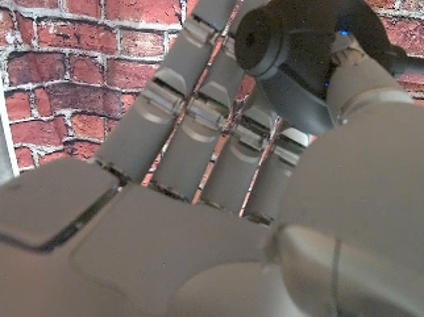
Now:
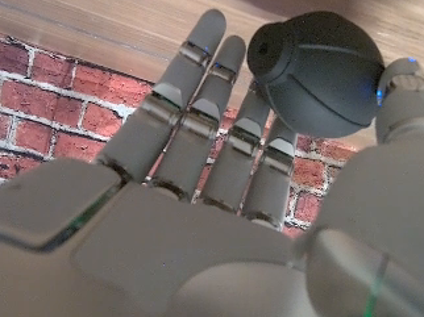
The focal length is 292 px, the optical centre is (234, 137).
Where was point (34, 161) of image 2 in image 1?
[91, 26]
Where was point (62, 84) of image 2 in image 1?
out of view
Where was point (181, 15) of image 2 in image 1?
out of view
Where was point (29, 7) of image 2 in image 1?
out of view
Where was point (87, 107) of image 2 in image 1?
out of view
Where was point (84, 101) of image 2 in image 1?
out of view
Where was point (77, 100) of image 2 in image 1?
out of view
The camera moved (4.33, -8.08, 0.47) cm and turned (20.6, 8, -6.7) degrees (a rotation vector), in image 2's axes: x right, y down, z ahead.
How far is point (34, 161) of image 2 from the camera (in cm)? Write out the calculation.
In image 1: (91, 26)
Lens distortion: small, but non-square pixels can throw off triangulation
Estimated depth ~ 63.9 cm
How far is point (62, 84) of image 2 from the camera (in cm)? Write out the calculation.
In image 1: out of view, so can't triangulate
Estimated depth ~ 64.0 cm
